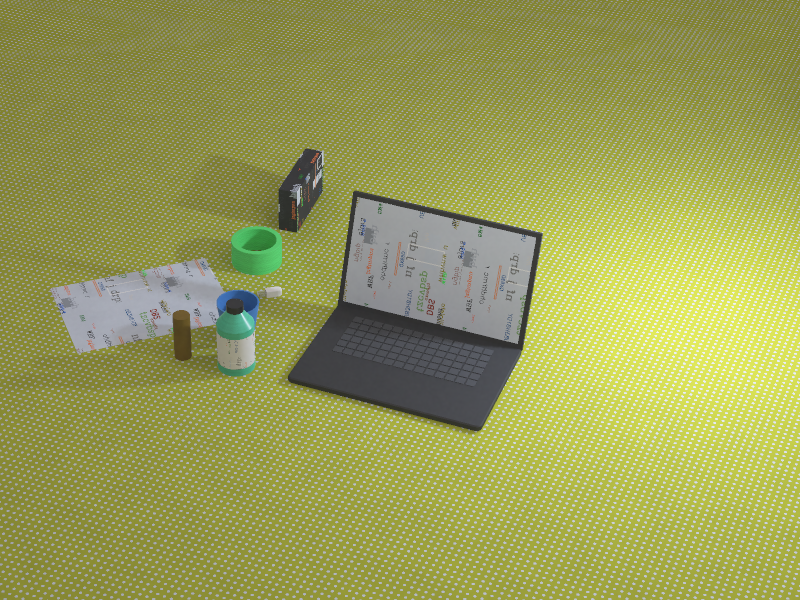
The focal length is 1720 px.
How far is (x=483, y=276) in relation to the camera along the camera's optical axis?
119.49 inches

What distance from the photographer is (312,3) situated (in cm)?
417.9

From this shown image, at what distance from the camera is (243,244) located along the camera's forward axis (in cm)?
327.8

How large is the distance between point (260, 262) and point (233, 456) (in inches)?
20.54

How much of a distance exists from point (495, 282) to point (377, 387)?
287mm

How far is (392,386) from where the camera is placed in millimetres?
2950

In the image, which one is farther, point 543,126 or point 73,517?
point 543,126

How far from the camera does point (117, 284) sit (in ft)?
10.468

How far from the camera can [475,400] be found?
2.926 m

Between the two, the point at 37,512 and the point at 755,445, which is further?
the point at 755,445

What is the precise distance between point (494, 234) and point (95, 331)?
2.394 ft

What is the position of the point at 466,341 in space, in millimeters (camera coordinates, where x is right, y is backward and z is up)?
(118, -3062, -74)

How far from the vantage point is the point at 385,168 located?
3560mm

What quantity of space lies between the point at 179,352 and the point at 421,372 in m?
0.422

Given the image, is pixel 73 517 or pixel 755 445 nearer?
pixel 73 517

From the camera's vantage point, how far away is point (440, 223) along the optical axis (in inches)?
119.55

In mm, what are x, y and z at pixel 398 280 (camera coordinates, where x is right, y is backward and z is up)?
(-3, -3090, 35)
